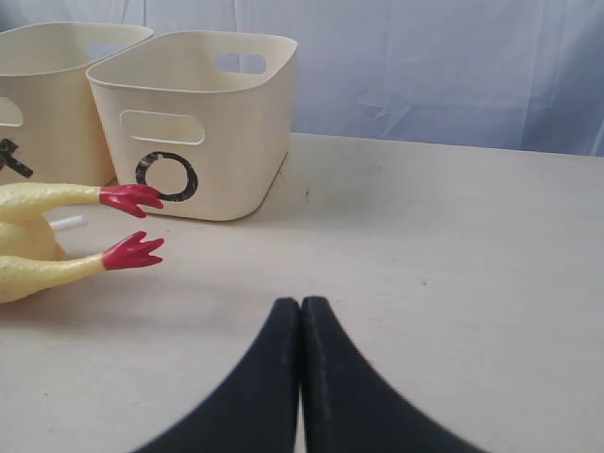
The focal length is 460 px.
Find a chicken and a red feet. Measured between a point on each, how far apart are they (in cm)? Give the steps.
Chicken: at (34, 263), depth ≈ 34.1 cm
Red feet: at (128, 254), depth ≈ 33.2 cm
Offset across the image ≈ 7.2 cm
Depth offset = 34.1 - 33.2 = 0.9 cm
Straight-line distance = sqrt(offset across the image^2 + depth offset^2) = sqrt(7.2^2 + 0.9^2) = 7.3 cm
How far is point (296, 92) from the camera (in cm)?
81.3
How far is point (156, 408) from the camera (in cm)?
30.5
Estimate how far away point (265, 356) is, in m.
0.087
